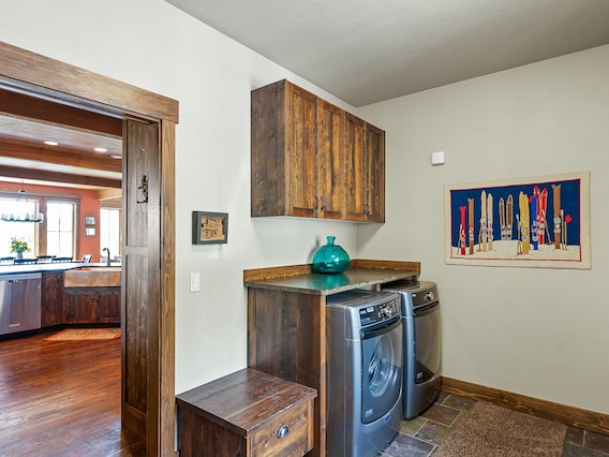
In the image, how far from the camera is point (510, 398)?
305cm

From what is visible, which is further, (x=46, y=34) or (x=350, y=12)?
(x=350, y=12)

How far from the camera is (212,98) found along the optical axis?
8.05 ft

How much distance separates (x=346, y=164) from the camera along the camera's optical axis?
3.21 meters

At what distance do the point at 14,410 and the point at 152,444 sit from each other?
1.59 metres

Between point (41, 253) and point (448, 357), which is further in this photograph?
point (41, 253)

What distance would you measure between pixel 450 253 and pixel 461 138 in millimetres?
1006

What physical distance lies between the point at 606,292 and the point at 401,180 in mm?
1785

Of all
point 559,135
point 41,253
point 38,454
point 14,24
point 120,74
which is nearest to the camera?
point 14,24

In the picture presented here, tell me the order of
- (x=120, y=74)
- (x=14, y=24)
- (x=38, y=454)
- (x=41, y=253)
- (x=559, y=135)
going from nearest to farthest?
(x=14, y=24)
(x=120, y=74)
(x=38, y=454)
(x=559, y=135)
(x=41, y=253)

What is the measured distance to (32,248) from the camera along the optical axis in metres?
8.54

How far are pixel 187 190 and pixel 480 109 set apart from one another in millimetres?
2528

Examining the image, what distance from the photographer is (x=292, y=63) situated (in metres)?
2.98

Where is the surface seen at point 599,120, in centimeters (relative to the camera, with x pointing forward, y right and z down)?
(273, 210, -77)

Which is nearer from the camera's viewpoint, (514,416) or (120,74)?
(120,74)

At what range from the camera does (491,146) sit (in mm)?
3169

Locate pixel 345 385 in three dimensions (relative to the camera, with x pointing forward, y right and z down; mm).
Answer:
(2220, 241, 921)

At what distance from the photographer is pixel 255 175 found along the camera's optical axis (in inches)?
106

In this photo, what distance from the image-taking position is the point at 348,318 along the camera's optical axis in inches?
87.7

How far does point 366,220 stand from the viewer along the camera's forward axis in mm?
3460

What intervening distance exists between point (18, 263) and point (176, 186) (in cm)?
582

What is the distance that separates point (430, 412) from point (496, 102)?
8.40ft

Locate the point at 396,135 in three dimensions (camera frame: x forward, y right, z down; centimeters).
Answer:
(370, 89, -90)
